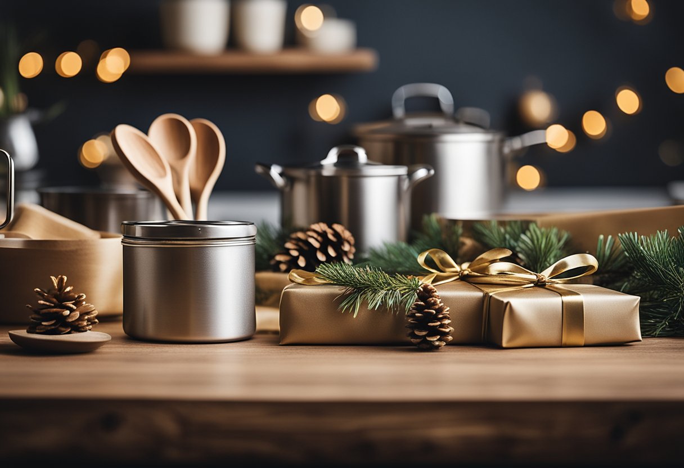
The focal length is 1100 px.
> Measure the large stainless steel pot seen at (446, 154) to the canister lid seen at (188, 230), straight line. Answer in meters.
about 0.56 metres
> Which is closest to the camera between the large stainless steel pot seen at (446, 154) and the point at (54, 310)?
the point at (54, 310)
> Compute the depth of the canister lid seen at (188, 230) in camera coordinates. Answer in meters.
about 1.10 metres
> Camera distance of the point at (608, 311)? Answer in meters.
about 1.11 metres
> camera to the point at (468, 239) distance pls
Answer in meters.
about 1.32 metres
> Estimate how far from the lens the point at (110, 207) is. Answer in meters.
about 1.40 metres
